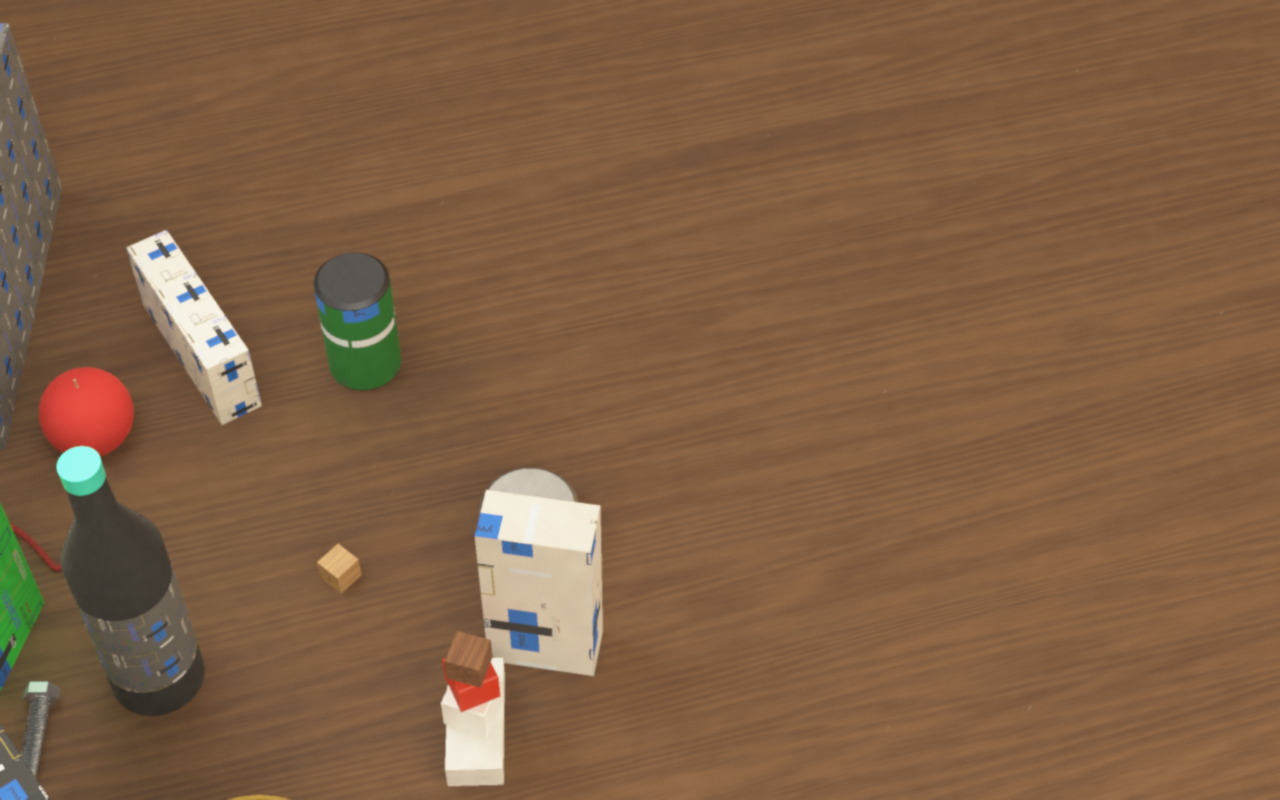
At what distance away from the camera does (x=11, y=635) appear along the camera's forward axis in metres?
1.648

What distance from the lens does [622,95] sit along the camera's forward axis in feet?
6.772

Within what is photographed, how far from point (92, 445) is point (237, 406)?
132 millimetres

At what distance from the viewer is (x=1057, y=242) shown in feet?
6.390

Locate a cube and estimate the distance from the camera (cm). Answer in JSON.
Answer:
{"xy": [468, 659], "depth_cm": 152.7}

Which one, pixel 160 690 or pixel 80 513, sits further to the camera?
pixel 160 690

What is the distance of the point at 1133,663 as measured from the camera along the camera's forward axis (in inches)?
65.79

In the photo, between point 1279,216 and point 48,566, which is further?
point 1279,216

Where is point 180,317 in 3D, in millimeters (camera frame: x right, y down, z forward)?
(-404, -73, 1779)

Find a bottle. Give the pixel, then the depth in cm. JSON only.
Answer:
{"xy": [127, 594], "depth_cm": 149.3}

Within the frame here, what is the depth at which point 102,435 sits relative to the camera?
174.6cm

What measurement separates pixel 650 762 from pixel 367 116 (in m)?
0.772

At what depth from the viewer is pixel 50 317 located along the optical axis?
188.5cm

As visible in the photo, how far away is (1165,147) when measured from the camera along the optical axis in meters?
2.024

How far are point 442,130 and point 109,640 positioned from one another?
0.700m

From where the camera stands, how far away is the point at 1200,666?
5.478ft

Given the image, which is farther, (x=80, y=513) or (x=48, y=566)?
(x=48, y=566)

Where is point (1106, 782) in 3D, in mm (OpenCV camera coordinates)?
(370, 304, 1606)

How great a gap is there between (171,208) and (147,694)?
55.7 cm
